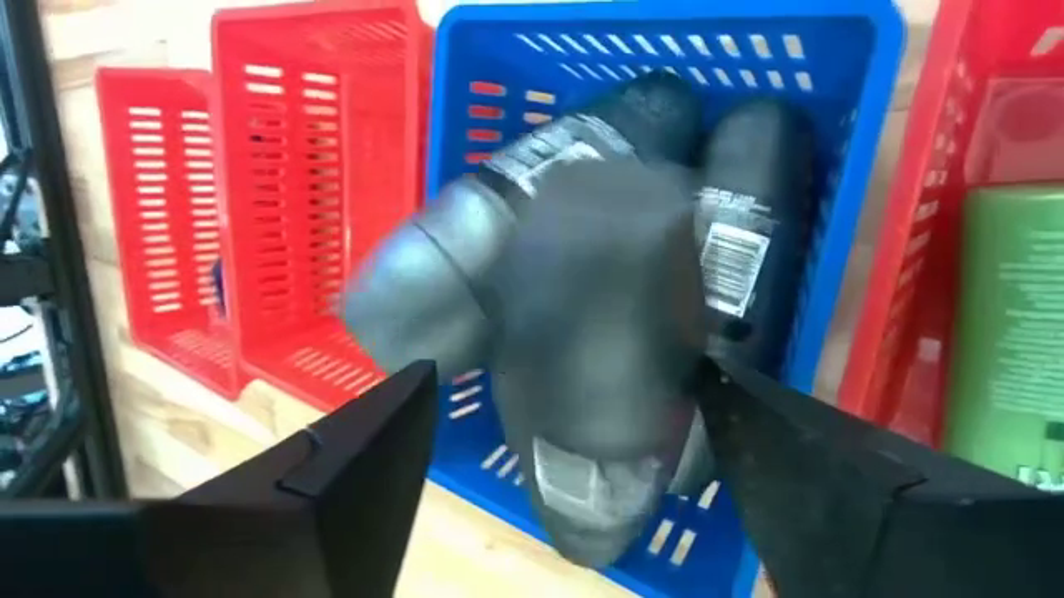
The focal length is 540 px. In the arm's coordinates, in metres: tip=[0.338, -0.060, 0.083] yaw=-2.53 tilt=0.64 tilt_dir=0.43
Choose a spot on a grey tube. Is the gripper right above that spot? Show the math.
Grey tube: at (557, 316)
Spot straight below the gripper: (581, 389)
Gap right in the picture ≈ 0.001 m
Gap up in the picture ≈ 0.019 m
Picture right, in the arm's axes = (cos(yaw), sin(yaw)) = (cos(-2.53), sin(-2.53)) = (-0.819, -0.574)
Picture up, in the arm's axes = (-sin(yaw), cos(yaw)) = (0.574, -0.819)
Move = gap right × picture right + gap up × picture up = 0.001 × (-0.819, -0.574) + 0.019 × (0.574, -0.819) = (0.010, -0.016) m
New position = tip + move = (0.338, -0.060) + (0.010, -0.016) = (0.348, -0.076) m
Length of the move = √(0.010² + (-0.016)²) = 0.019 m
Lined up (within 0.02 m)? 0.019 < 0.02, so yes
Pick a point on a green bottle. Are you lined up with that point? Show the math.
Green bottle: at (1014, 316)
Spot straight below the gripper: (581, 389)
Gap right in the picture ≈ 0.071 m
Gap up in the picture ≈ 0.012 m
Picture right, in the arm's axes = (cos(yaw), sin(yaw)) = (cos(-2.53), sin(-2.53)) = (-0.819, -0.574)
Picture up, in the arm's axes = (-sin(yaw), cos(yaw)) = (0.574, -0.819)
Move = gap right × picture right + gap up × picture up = 0.071 × (-0.819, -0.574) + 0.012 × (0.574, -0.819) = (-0.051, -0.051) m
New position = tip + move = (0.338, -0.060) + (-0.051, -0.051) = (0.287, -0.111) m
Length of the move = √((-0.051)² + (-0.051)²) = 0.072 m
Lined up (within 0.02 m)? 0.072 ≥ 0.02, so no
